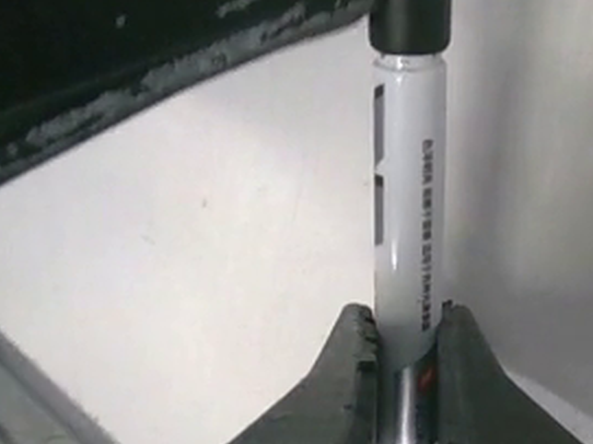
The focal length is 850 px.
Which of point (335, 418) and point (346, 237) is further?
point (346, 237)

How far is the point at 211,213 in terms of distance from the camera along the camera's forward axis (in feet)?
0.636

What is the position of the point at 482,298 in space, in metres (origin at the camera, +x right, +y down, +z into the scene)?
(0.032, 0.013, 0.146)

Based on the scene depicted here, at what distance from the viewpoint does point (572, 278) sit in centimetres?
13.2

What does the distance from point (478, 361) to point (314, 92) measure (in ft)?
0.235

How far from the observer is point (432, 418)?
0.132 m

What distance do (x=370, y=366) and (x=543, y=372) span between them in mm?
40

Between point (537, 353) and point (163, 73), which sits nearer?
point (163, 73)

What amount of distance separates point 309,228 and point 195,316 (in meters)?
0.046

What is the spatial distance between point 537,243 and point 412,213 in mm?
30

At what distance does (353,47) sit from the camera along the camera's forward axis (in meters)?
0.156

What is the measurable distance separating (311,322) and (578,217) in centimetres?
6.6

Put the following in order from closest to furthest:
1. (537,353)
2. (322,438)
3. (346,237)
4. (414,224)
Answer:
(322,438)
(414,224)
(537,353)
(346,237)

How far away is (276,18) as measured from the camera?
0.095m

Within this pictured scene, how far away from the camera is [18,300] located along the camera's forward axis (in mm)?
265

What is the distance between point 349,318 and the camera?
138 millimetres

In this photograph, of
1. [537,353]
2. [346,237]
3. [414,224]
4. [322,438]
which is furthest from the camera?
[346,237]

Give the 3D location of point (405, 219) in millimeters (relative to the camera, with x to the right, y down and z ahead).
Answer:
(16, 0, 119)

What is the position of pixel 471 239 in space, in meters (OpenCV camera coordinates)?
(0.030, 0.003, 0.145)

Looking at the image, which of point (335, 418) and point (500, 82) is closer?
point (335, 418)

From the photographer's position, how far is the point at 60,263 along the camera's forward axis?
24.4 centimetres

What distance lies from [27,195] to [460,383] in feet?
0.574

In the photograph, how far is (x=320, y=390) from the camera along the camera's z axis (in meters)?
0.104
